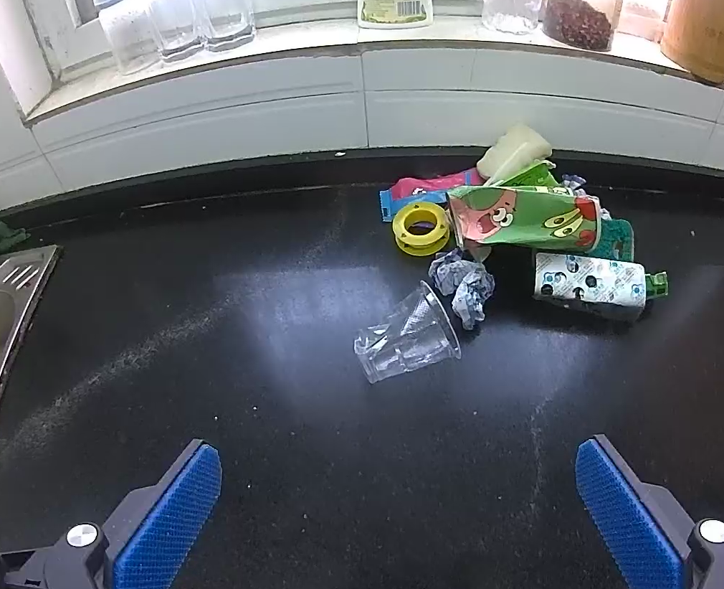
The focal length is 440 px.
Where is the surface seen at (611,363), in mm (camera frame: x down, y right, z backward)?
(59, 220, -341)

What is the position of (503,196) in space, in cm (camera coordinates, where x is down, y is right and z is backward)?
(-8.4, 11.9, -35.5)

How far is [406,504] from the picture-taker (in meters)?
0.291

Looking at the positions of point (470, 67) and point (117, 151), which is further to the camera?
point (117, 151)

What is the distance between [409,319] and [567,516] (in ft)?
0.697

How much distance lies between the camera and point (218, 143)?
47.8 cm

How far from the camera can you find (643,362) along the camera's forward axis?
0.337m

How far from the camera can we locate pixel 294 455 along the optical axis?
12.63 inches

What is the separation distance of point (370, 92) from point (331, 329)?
9.79 inches

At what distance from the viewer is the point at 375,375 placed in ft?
1.172

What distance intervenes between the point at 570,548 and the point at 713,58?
0.520 meters

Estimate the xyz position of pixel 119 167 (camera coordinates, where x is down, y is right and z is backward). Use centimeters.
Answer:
(-16.7, -31.6, -49.3)

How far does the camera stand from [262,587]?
0.260 meters

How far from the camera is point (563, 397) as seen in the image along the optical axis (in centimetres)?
32.8

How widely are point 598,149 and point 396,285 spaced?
1.008 ft

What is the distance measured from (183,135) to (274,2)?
0.611 ft

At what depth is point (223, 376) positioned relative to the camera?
1.210 feet

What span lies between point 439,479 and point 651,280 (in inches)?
10.61

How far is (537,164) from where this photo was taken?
0.393 meters

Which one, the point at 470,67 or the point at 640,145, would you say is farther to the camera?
the point at 640,145

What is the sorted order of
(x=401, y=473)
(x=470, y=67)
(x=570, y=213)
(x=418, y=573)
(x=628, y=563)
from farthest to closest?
(x=470, y=67)
(x=570, y=213)
(x=401, y=473)
(x=418, y=573)
(x=628, y=563)

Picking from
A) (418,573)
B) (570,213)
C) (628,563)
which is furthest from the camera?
(570,213)

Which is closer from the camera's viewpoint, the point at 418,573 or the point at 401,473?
the point at 418,573
